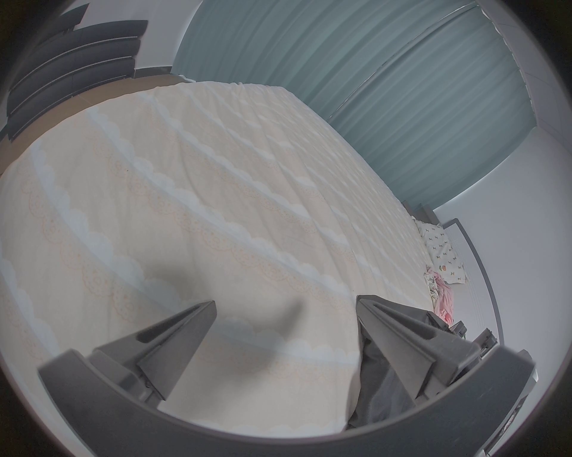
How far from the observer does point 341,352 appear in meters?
0.132

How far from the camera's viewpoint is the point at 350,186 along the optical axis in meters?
0.404

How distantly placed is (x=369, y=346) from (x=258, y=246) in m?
0.179

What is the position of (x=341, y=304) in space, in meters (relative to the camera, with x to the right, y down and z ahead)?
(0.066, 0.089, 0.165)

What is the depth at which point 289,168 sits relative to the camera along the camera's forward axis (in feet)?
0.810

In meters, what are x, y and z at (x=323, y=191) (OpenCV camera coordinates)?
(0.072, -0.071, 0.282)

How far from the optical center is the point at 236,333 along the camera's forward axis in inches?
3.66

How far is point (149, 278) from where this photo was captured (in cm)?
7.7

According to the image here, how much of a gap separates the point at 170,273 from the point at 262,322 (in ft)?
0.250

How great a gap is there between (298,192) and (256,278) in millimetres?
144

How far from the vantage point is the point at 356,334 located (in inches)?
6.16

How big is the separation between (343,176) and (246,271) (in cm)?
39.7

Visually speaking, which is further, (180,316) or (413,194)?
(413,194)

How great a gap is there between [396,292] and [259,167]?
369mm

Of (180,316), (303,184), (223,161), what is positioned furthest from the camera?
(303,184)

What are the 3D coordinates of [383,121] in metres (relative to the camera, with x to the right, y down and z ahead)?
(0.857, -0.936, 1.034)

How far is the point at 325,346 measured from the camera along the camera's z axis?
12.5 centimetres

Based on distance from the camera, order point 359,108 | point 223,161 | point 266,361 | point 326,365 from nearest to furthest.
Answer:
point 266,361, point 326,365, point 223,161, point 359,108

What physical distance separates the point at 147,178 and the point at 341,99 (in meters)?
1.476

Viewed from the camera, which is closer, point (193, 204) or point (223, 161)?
point (193, 204)

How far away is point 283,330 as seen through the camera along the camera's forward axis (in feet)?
0.371

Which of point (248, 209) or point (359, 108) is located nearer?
point (248, 209)

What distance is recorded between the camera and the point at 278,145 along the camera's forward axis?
0.878ft
